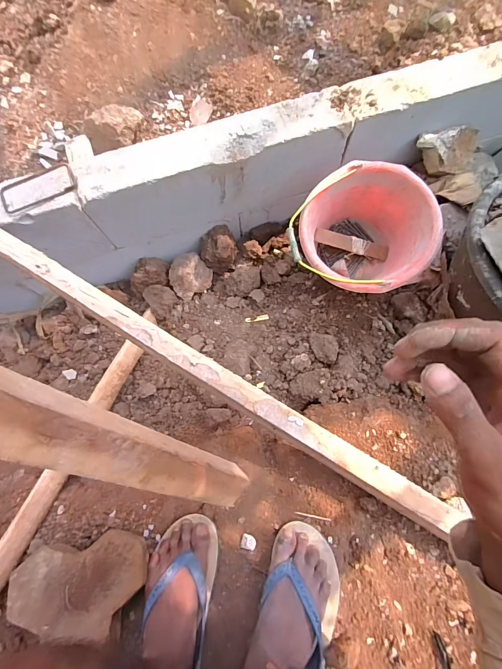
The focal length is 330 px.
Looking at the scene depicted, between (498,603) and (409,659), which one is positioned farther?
(409,659)

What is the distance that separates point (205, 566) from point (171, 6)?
175.9 cm

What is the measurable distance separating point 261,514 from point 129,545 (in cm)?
22.5

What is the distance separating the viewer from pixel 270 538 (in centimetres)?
57.7

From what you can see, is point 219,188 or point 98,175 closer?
point 98,175

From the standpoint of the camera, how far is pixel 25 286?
90.2 cm

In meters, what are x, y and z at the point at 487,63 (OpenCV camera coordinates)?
(0.553, -0.632, 0.768)

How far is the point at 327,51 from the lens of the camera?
4.288 ft

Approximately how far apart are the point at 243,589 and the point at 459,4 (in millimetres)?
2203

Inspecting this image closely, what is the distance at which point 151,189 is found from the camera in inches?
28.15

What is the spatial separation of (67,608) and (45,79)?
1.638 meters

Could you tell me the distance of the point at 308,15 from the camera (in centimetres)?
135.0

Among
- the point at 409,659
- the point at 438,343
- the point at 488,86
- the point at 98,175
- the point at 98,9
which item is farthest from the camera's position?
the point at 98,9

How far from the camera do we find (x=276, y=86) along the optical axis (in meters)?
1.269

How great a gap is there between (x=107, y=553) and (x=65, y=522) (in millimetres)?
139

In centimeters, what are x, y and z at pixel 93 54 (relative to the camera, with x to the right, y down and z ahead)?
(-58.0, -102.9, 120.9)

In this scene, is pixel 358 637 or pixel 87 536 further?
pixel 87 536

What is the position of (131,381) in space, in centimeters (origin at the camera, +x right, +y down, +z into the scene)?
(-30.9, 12.2, 84.8)

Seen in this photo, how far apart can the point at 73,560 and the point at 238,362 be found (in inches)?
18.63

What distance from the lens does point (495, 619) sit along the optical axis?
9.35 inches

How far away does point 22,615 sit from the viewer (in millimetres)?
494

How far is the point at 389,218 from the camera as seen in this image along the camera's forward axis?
2.879ft

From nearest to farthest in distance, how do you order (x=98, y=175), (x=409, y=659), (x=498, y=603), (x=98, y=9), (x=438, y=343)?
(x=438, y=343) → (x=498, y=603) → (x=409, y=659) → (x=98, y=175) → (x=98, y=9)
